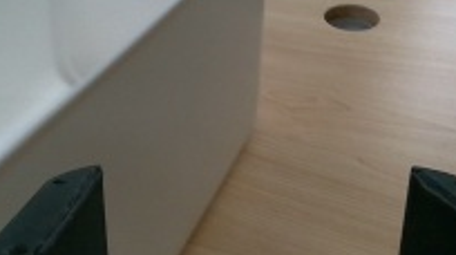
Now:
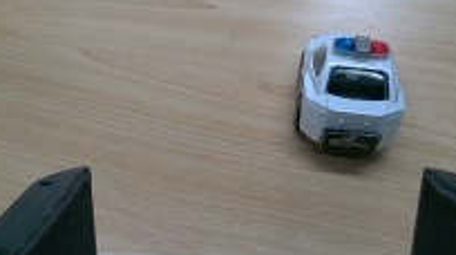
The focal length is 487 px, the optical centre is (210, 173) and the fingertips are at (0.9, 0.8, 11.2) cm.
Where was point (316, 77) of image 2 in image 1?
out of view
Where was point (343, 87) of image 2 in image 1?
out of view
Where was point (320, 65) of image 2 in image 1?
out of view
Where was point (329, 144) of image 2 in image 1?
out of view
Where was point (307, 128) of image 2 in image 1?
out of view
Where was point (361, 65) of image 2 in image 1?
out of view
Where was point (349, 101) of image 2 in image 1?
out of view
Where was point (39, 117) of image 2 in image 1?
[338, 209]
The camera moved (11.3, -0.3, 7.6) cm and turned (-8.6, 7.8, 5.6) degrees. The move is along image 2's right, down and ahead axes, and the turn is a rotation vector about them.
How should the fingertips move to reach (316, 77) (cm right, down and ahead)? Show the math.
In image 1: out of view, so can't triangulate
Estimated depth ≈ 19.4 cm
Right of the camera = (x - centre x) · depth / focal length = (316 - 210) · 19.4 / 487 = 4.2 cm
Down from the camera = (y - centre y) · depth / focal length = (77 - 173) · 19.4 / 487 = -3.8 cm
Offset = (right, down, depth) - fingertips = (4.2, -3.8, 19.4) - (0.9, 0.8, 11.2) = (3.3, -4.6, 8.2) cm
Between the fingers? no
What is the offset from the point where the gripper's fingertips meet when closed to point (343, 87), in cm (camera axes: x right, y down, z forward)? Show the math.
In image 1: out of view, so can't triangulate
Estimated depth ≈ 18.8 cm
Right of the camera = (x - centre x) · depth / focal length = (343 - 210) · 18.8 / 487 = 5.1 cm
Down from the camera = (y - centre y) · depth / focal length = (87 - 173) · 18.8 / 487 = -3.3 cm
Offset = (right, down, depth) - fingertips = (5.1, -3.3, 18.8) - (0.9, 0.8, 11.2) = (4.2, -4.1, 7.6) cm
Between the fingers? no
